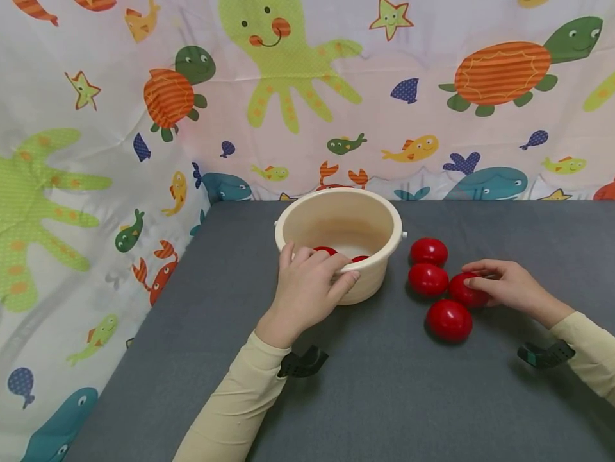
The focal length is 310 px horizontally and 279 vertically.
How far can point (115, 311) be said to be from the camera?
52.8 centimetres

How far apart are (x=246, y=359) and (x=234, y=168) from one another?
1.698 ft

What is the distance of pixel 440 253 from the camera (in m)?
0.547

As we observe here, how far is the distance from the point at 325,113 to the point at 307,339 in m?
0.457

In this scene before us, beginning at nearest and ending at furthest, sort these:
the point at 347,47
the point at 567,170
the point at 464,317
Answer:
the point at 464,317 < the point at 347,47 < the point at 567,170

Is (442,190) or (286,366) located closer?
(286,366)

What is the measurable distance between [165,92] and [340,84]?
0.331 m

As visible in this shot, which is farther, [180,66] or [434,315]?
[180,66]

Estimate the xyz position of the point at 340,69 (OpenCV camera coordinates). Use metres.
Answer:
(0.057, -0.307, 0.529)

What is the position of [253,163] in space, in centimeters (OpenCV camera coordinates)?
(-12.0, -17.1, 72.5)

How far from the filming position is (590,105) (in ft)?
1.621

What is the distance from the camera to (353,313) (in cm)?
52.8

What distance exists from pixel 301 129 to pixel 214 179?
0.285 meters

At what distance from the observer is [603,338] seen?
32.2 cm

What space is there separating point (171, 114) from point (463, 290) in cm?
66.2

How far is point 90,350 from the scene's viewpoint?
1.610 feet

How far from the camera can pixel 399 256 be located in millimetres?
600

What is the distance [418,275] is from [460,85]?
1.213 ft

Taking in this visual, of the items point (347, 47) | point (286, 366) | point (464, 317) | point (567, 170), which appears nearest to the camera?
point (286, 366)

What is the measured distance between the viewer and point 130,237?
567 mm

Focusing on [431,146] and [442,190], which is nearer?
[431,146]

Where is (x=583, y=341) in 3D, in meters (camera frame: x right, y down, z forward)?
(0.324, 0.144, 0.331)

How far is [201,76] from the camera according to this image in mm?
598
